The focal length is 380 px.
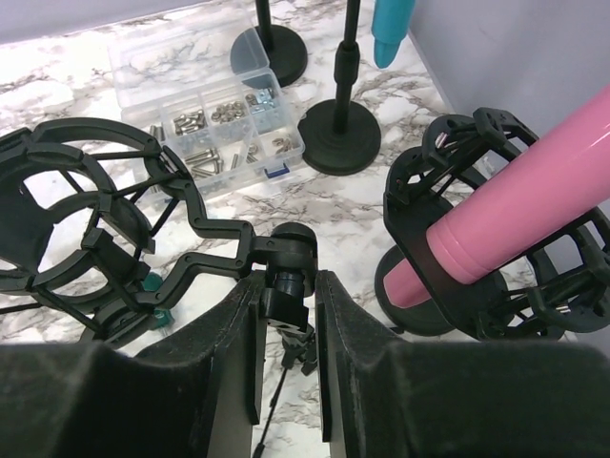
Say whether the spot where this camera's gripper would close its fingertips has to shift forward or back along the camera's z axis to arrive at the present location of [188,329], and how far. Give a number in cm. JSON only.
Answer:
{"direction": "back", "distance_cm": 6.1}

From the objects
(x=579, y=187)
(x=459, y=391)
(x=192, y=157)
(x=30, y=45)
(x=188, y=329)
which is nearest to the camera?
(x=459, y=391)

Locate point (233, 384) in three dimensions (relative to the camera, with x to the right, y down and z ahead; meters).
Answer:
(-0.016, 0.034, 0.082)

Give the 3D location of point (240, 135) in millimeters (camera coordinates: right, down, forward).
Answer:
(-87, -124, 485)

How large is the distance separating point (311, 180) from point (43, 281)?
348 millimetres

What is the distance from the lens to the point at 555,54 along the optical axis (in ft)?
1.215

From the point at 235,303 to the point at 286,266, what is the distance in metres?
0.040

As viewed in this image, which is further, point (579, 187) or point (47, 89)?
point (47, 89)

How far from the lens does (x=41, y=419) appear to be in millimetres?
30

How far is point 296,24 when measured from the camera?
56.4 centimetres

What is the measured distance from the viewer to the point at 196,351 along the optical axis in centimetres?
7.3

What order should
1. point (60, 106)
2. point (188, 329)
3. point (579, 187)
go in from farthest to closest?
point (60, 106)
point (579, 187)
point (188, 329)

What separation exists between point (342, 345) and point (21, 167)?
0.505 ft

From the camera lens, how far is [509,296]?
159mm

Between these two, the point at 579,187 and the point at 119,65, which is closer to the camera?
the point at 579,187

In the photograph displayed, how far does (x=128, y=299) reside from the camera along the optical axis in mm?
154

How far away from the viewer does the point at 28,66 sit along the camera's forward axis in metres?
0.535

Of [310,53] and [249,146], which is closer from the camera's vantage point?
[249,146]

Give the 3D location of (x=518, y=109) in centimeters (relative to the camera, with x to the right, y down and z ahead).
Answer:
(24.8, -14.3, 43.7)

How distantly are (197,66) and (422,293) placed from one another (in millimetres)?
497

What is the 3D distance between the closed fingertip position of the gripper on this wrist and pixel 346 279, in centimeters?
28.2

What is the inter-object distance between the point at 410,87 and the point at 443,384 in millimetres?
551

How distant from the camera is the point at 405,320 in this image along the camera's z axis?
0.393 meters

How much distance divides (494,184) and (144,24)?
1.977 ft

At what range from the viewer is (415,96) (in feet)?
1.692

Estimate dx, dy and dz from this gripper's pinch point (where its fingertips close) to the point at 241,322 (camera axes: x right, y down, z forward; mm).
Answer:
(-10, 3, -56)

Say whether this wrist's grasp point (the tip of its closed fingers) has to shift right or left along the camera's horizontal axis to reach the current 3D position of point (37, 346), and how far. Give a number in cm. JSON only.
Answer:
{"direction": "left", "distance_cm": 1.9}
